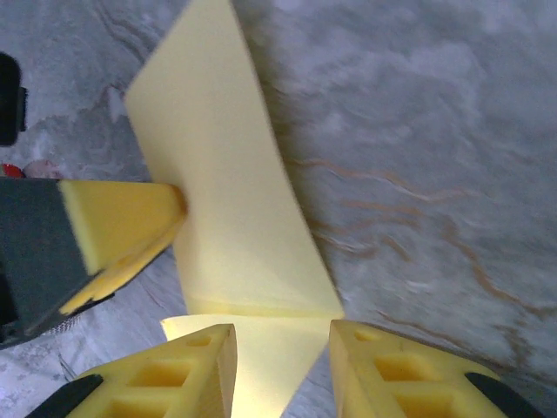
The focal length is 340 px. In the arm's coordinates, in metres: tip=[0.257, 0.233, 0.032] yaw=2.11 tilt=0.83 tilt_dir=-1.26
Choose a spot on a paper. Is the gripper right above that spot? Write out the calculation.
Paper: at (248, 260)
Spot straight below the gripper: (323, 313)
Error right in the image: about -0.033 m
Error up in the image: about 0.008 m
Image right, in the arm's axes = (cos(yaw), sin(yaw)) = (cos(2.11), sin(2.11)) = (-0.513, 0.858)
Image up, in the arm's axes = (-sin(yaw), cos(yaw)) = (-0.858, -0.513)
Move = error right * image right + error up * image up = -0.033 * (-0.513, 0.858) + 0.008 * (-0.858, -0.513) = (0.010, -0.032) m
Target = tip + move = (0.257, 0.233) + (0.010, -0.032) = (0.267, 0.201) m
Length of the move = sqrt(0.010^2 + (-0.032)^2) = 0.034 m
Lined up (within 0.02 m)? 0.034 >= 0.02, so no
